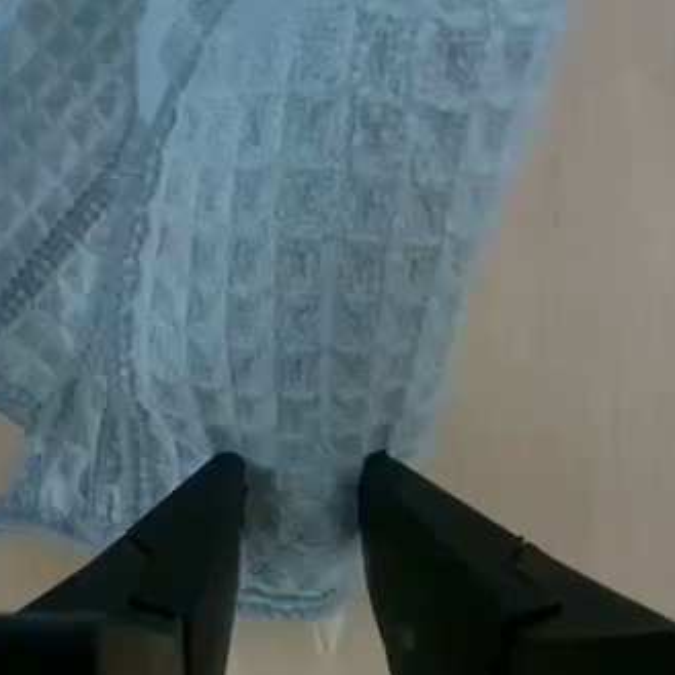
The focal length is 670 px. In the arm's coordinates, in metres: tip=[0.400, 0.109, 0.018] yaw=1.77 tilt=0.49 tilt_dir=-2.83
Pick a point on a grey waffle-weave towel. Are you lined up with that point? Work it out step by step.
Grey waffle-weave towel: at (177, 185)
Where the gripper would land: (305, 490)
Error right in the picture ≈ -0.019 m
Error up in the picture ≈ 0.047 m
Picture right, in the arm's axes = (cos(yaw), sin(yaw)) = (cos(1.77), sin(1.77)) = (-0.198, 0.980)
Picture up, in the arm's axes = (-sin(yaw), cos(yaw)) = (-0.980, -0.198)
Move = error right · picture right + error up · picture up = -0.019 · (-0.198, 0.980) + 0.047 · (-0.980, -0.198) = (-0.042, -0.028) m
New position = tip + move = (0.400, 0.109) + (-0.042, -0.028) = (0.358, 0.081) m
Length of the move = √((-0.042)² + (-0.028)²) = 0.050 m
Lined up (within 0.02 m)? 0.050 ≥ 0.02, so no
